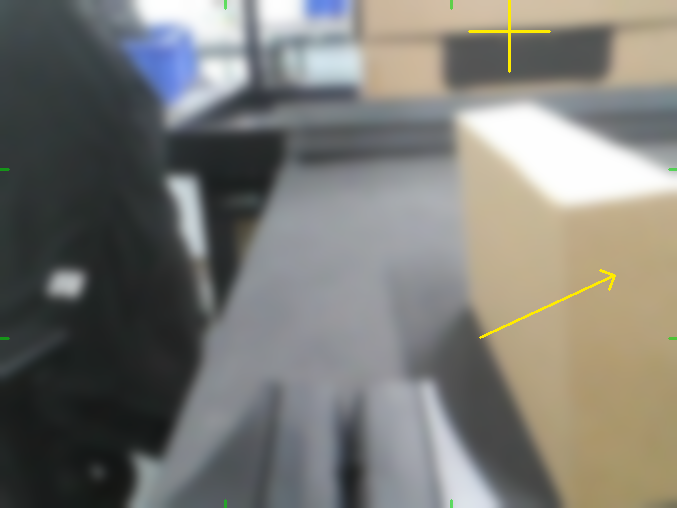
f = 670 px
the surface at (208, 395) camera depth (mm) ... 436
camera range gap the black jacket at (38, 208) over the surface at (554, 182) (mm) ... 557
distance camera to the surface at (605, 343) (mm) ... 282
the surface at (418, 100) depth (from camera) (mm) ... 962
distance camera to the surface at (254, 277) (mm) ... 610
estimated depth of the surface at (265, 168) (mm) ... 1430
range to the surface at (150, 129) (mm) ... 913
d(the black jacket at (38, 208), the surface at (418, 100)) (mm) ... 526
